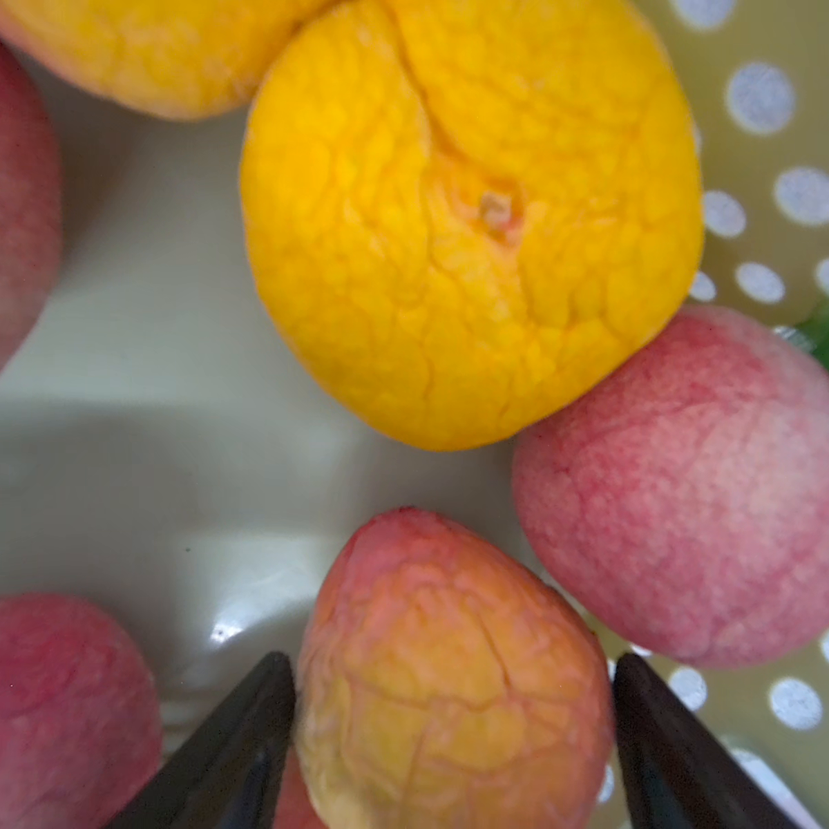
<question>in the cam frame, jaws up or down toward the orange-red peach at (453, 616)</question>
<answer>up</answer>
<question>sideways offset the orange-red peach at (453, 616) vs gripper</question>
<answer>left by 0.1cm</answer>
